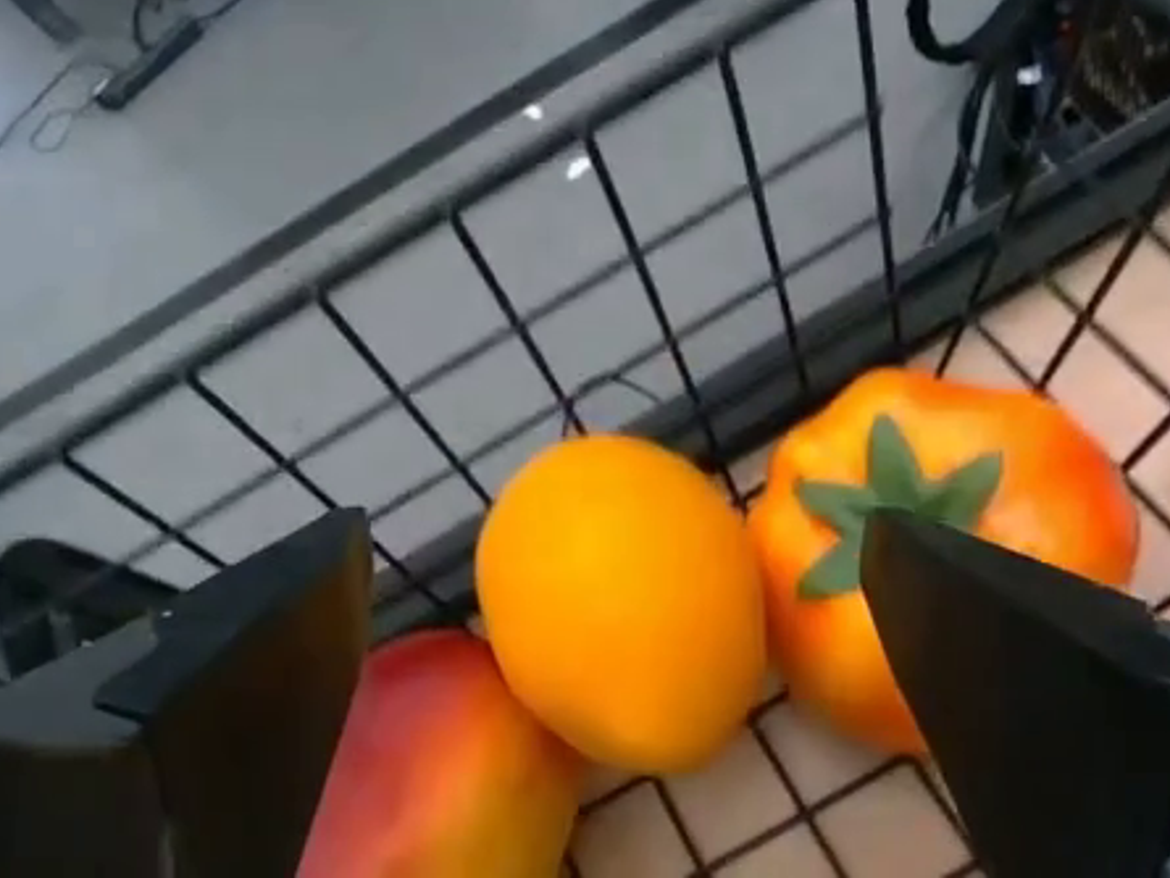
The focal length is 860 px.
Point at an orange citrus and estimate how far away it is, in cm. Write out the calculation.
Location: (621, 600)
Edges: (620, 437), (620, 768)
Size in the image = 768 - 437 = 331 px
Physical size ≈ 6.6 cm
Distance from the camera = focal length × physical size / size in the image = 860 × 6.6 / 331 = 17.1 cm
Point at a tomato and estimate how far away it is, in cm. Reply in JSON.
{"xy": [1050, 490], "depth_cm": 16.0}
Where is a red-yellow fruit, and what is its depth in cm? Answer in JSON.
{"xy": [445, 761], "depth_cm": 17.0}
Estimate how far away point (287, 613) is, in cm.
8.2
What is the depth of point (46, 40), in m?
2.096
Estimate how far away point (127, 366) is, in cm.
153.7
